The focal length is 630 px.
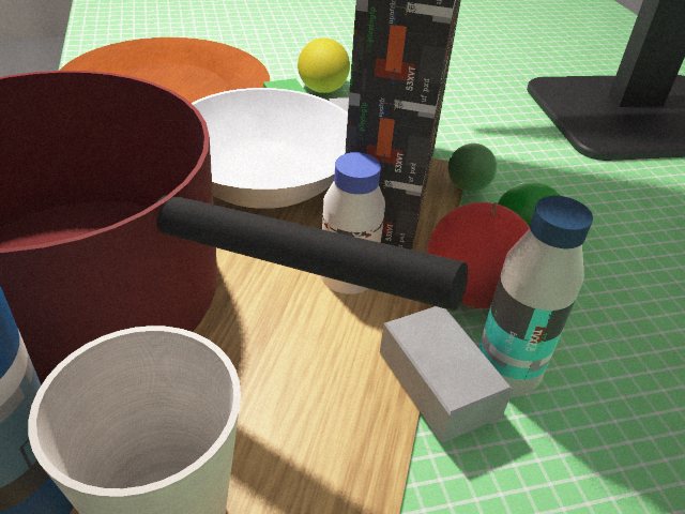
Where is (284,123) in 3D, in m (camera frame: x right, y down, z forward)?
(-0.055, -0.125, 0.597)

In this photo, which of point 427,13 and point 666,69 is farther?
point 666,69

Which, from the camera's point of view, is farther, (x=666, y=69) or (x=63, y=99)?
(x=666, y=69)

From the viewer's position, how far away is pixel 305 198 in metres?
0.506

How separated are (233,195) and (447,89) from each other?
1.151 feet

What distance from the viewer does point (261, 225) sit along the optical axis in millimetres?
315

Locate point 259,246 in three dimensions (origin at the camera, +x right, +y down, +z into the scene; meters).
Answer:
(-0.041, -0.005, 0.313)

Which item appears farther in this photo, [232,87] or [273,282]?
[232,87]

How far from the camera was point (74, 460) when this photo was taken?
0.933 feet

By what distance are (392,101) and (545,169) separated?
0.864ft

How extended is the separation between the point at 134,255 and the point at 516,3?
32.27 inches

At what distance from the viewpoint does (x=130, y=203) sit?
20.51 inches

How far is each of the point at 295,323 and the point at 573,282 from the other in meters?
0.185

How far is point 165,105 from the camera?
1.467 ft

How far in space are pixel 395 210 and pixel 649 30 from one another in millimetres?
383

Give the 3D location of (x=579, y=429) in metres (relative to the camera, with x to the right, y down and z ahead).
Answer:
(0.145, 0.106, 0.388)

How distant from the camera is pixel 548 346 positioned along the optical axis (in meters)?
0.379

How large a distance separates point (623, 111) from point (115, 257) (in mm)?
577

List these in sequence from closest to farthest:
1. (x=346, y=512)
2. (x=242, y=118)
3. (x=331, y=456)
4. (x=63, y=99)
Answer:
(x=346, y=512)
(x=331, y=456)
(x=63, y=99)
(x=242, y=118)

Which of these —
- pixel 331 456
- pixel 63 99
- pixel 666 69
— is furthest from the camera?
pixel 666 69

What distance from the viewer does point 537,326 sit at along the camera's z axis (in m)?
0.364

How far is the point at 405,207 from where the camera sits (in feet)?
1.494

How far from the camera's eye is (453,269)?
0.885 ft
